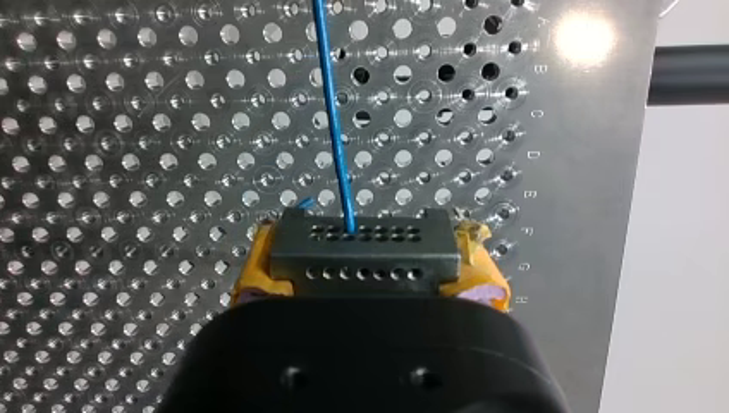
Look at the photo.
In the real scene, the spot at (545,162) and the spot at (208,28) are separated by 0.183m, point to point.
Measured from the camera, the farther of the spot at (437,370) and the spot at (368,31) is the spot at (368,31).
The 3D distance between the spot at (688,288) and the spot at (437,370) comes to 0.309m.
The direct distance between the spot at (704,257) and the spot at (164,252) works out to 0.318m.
Subtracting the depth of the spot at (545,162) from that of the spot at (688,288) gives 0.045m.
The camera is separated from the spot at (164,252) by 0.290m.
Comparing the spot at (208,28) with the spot at (704,257), the nearer to the camera is the spot at (208,28).
